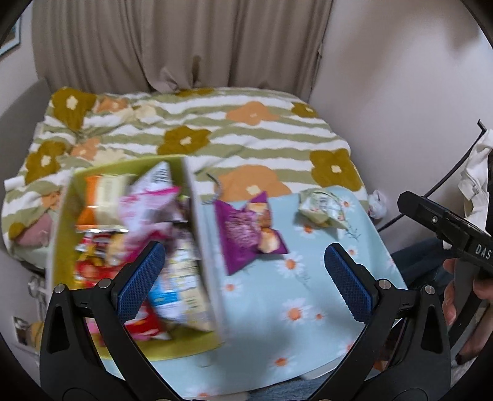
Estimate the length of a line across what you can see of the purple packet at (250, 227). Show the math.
Actual span ≈ 10.1 cm
Opposite edges: (219, 239), (271, 219)
Span in the image = sqrt((271 - 219)^2 + (239 - 219)^2) = 56 px
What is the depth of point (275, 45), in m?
1.034
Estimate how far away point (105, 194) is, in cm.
23.8
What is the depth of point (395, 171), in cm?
75.3
